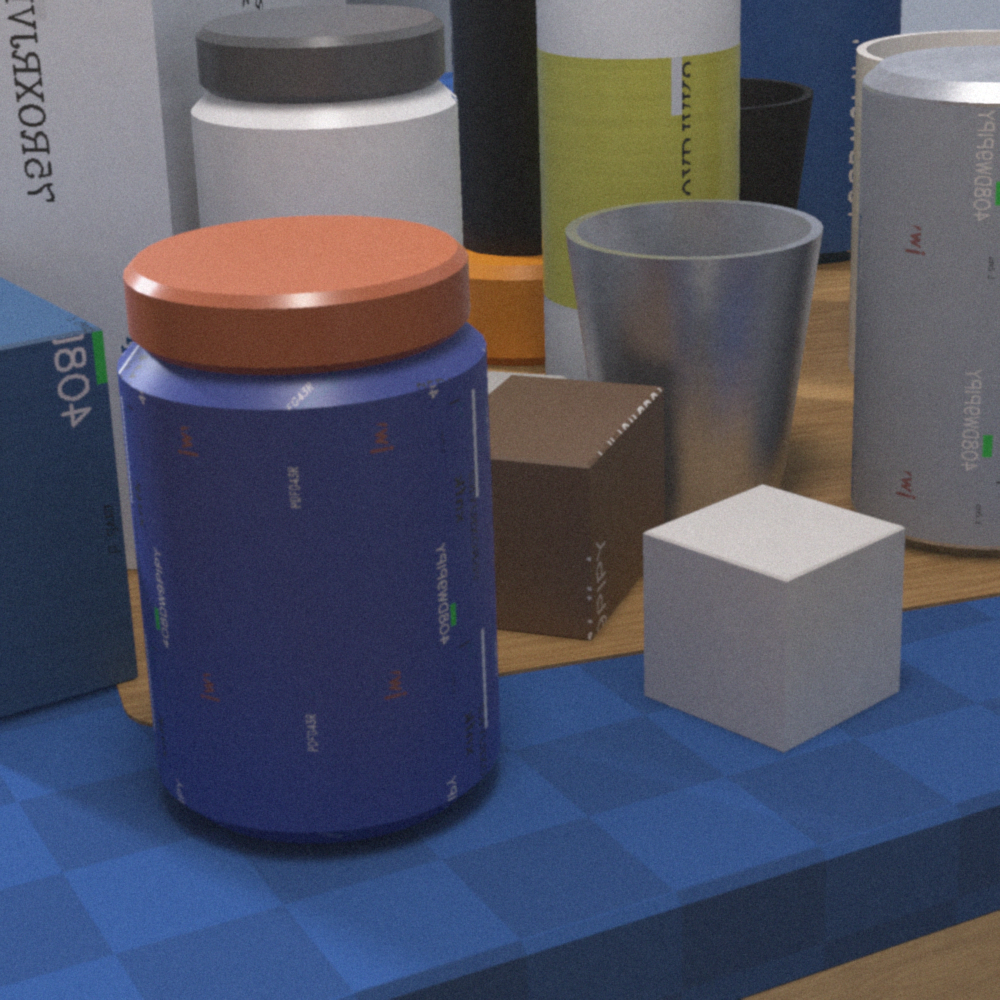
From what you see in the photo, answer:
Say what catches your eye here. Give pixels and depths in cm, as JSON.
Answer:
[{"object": "cube", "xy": [773, 614], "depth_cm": 43.9}, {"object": "box", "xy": [572, 499], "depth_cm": 49.0}]

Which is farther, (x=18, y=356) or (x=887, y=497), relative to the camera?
(x=887, y=497)

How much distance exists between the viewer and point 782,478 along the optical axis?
0.579 m

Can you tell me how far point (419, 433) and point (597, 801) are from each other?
9.2cm

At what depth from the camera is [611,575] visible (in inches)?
20.13

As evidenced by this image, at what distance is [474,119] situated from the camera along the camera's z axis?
27.63 inches

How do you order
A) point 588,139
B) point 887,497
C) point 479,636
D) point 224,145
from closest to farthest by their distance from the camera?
point 479,636, point 224,145, point 887,497, point 588,139

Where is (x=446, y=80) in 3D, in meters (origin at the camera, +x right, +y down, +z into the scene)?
(-0.032, -0.254, 1.271)

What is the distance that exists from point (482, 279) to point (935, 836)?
32.6cm

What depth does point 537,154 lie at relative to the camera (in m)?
0.701

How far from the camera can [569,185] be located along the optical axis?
2.025 ft

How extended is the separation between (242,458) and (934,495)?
221 mm

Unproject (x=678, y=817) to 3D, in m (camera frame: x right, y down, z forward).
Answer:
(0.036, 0.064, 0.424)

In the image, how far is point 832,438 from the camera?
0.634 metres

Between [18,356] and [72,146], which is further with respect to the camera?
[72,146]

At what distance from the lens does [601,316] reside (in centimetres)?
55.1

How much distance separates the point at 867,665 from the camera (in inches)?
18.18

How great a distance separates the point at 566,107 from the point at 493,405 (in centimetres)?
12.3
